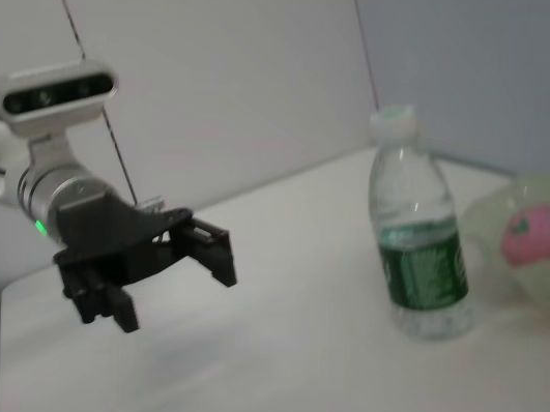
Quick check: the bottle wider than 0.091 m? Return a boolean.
False

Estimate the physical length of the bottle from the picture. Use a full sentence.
End to end, the bottle spans about 0.178 m.

